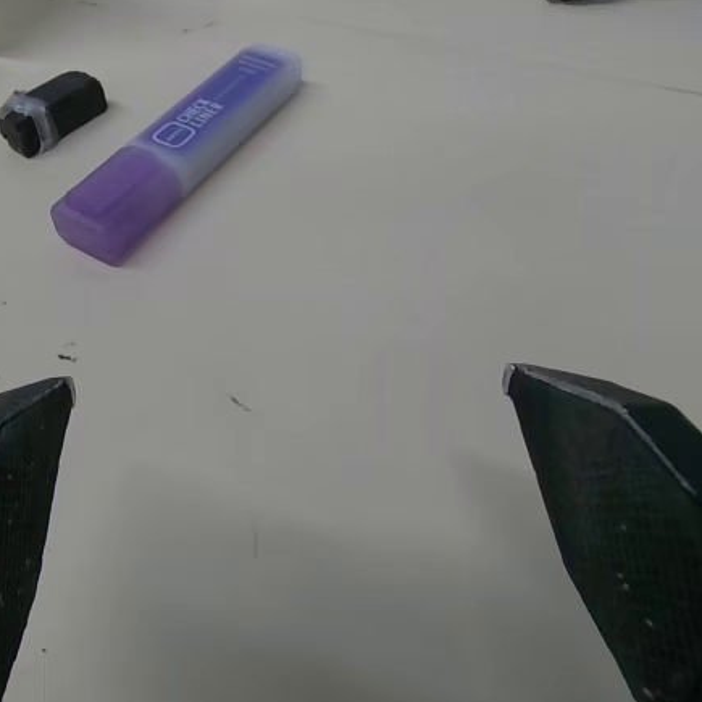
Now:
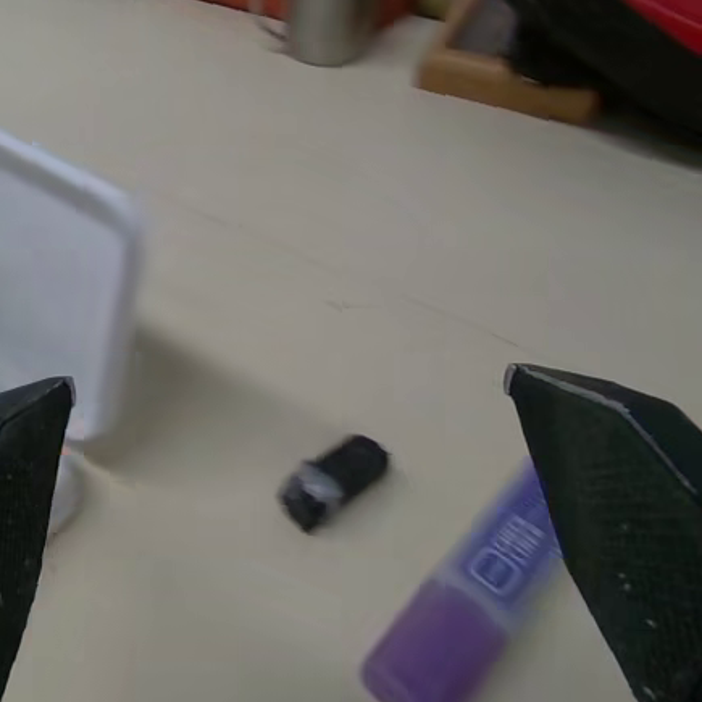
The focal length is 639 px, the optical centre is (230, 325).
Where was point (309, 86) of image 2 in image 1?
out of view
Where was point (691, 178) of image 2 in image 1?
out of view
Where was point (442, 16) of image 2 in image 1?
out of view
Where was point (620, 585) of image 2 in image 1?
on the gripper
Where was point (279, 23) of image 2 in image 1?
out of view
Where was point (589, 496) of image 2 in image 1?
on the gripper
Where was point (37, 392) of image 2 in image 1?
on the gripper
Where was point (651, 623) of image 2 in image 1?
on the gripper
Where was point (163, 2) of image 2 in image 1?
out of view
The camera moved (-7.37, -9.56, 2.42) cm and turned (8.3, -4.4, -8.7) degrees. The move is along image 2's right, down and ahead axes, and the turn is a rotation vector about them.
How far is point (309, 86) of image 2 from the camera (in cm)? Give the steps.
Same point in image 1: out of view, so can't triangulate
Depth by eye ≈ 47.0 cm
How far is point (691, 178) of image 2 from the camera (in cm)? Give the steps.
Same point in image 1: out of view, so can't triangulate
Depth by eye ≈ 38.2 cm
